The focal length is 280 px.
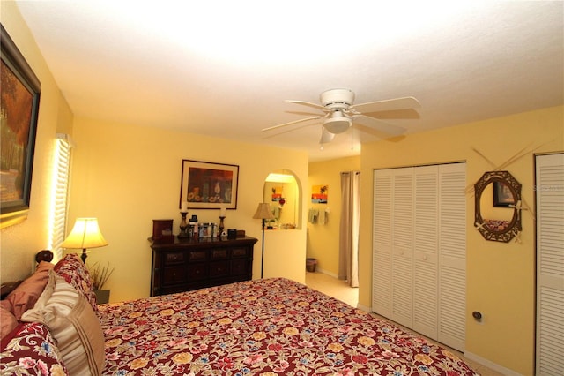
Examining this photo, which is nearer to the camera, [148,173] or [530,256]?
[530,256]

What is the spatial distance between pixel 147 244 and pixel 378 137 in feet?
11.0

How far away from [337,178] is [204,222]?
119 inches

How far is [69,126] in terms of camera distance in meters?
3.04

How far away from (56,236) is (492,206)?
4.21 meters

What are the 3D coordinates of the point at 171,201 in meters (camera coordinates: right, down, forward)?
(-1.51, 0.19, 3.84)

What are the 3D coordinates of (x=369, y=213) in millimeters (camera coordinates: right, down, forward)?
(1281, 367, 4121)

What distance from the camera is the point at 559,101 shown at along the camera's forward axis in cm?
236

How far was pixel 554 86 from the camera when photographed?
6.84 feet

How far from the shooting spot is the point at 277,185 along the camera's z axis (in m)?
6.10

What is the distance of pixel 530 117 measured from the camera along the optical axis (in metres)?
2.59

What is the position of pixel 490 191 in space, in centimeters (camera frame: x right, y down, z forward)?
(211, 4, 285)

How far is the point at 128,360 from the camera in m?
1.42

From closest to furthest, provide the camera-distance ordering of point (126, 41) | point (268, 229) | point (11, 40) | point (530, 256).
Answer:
point (11, 40)
point (126, 41)
point (530, 256)
point (268, 229)

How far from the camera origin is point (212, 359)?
1461mm

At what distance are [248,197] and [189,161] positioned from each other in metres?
1.07

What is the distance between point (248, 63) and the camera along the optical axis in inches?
72.4

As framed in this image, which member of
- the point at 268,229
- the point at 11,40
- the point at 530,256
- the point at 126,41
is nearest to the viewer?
the point at 11,40

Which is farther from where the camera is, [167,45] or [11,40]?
[167,45]

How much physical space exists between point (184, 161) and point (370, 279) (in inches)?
123

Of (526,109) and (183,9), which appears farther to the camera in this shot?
(526,109)

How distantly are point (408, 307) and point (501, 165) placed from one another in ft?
6.56

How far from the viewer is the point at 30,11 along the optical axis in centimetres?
140
